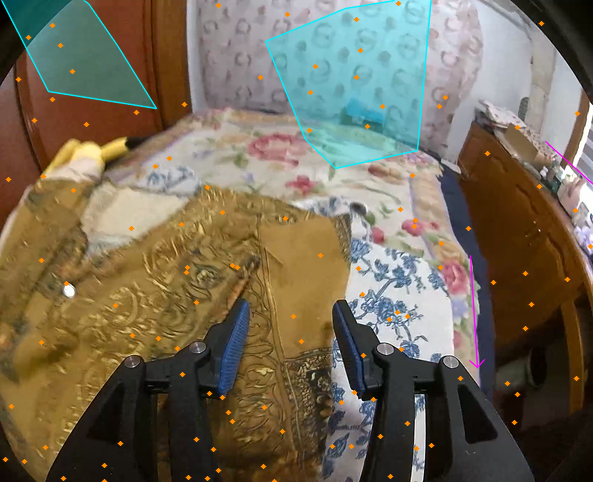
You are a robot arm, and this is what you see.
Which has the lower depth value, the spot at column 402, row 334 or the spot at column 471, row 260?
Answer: The spot at column 402, row 334
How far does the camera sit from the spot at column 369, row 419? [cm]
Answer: Around 11.3 centimetres
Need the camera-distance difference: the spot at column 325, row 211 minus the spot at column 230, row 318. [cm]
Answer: Around 44.5 centimetres
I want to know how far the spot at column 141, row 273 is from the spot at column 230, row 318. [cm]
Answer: Around 11.7 centimetres
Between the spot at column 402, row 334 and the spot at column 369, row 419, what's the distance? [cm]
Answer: Around 7.0 centimetres
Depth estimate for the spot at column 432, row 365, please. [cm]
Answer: Around 6.7 centimetres
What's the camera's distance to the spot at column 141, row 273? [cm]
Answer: Around 16.2 centimetres
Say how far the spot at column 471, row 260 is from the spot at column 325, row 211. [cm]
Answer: Around 50.7 centimetres
